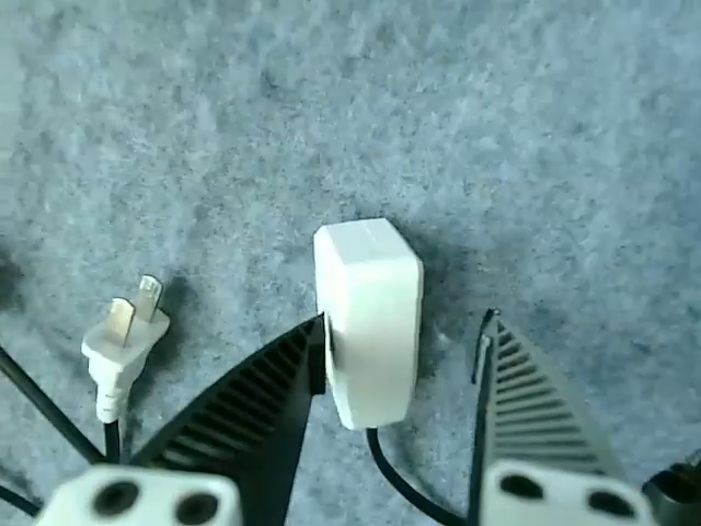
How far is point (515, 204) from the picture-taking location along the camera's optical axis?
5.13 inches

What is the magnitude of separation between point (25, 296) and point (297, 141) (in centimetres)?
10.0

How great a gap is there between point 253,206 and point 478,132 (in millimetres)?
62

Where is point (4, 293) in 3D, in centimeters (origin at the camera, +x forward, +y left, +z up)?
(15.4, 10.8, -0.9)

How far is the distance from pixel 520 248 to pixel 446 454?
7.6cm

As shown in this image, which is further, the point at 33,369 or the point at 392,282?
the point at 33,369

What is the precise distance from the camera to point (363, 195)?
133 mm

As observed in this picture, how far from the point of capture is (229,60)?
0.401 ft

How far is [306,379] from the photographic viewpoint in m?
0.115

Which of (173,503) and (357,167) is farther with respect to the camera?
(357,167)

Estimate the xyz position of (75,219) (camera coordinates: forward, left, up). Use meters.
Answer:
(0.142, 0.079, 0.013)

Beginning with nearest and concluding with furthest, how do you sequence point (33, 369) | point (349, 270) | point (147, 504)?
point (147, 504) < point (349, 270) < point (33, 369)

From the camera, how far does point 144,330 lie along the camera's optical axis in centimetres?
14.4

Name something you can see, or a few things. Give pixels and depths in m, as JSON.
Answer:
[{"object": "white two-prong plug", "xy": [126, 341], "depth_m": 0.138}]

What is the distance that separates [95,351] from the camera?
13.3 cm

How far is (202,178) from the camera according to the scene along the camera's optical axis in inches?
5.30

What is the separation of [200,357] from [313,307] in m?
0.042

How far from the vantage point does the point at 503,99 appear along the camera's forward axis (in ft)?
0.395
